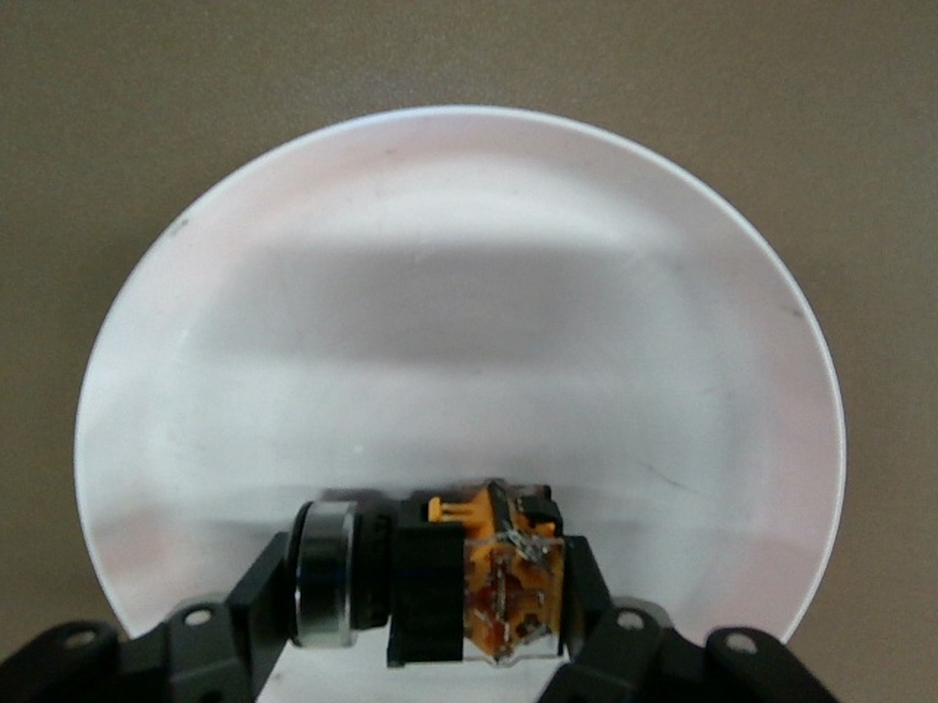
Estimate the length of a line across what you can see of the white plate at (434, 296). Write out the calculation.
Actual size ≈ 16.7 cm
Opposite edges: (89, 368), (833, 375)
Size in the image = √((833 − 89)² + (375 − 368)²) = 744 px
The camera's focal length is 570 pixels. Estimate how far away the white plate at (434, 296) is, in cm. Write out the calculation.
Depth = focal length × actual size / size in the image = 570 × 16.7 / 744 = 12.8 cm
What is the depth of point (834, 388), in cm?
12.7
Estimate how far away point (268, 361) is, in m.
0.145
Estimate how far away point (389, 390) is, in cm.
14.8
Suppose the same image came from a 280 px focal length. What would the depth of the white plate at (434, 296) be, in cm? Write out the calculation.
Depth = focal length × actual size / size in the image = 280 × 16.7 / 744 = 6.3 cm
